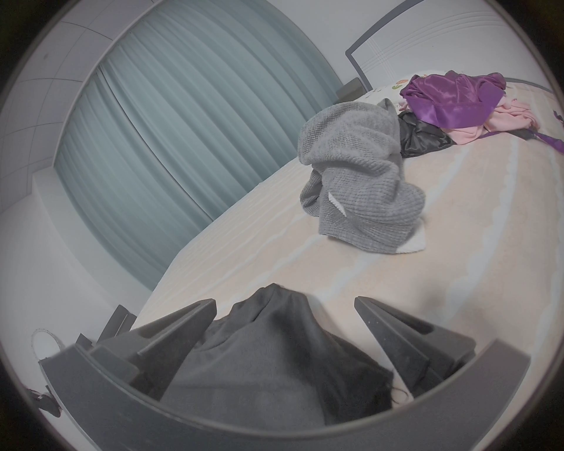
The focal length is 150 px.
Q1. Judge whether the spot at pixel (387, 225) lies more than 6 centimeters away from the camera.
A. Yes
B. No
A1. A

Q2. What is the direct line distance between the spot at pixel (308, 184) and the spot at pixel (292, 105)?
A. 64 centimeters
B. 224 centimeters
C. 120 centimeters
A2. C

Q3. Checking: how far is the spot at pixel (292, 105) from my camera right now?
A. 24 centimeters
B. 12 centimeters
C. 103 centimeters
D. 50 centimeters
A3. C

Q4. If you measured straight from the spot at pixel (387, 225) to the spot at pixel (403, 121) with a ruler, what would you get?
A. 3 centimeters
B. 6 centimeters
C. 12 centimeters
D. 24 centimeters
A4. D

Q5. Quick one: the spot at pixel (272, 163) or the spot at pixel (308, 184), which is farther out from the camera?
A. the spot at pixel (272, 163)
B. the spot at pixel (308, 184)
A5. A

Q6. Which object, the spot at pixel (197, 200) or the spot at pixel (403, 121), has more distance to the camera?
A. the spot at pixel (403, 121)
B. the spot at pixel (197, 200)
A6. B

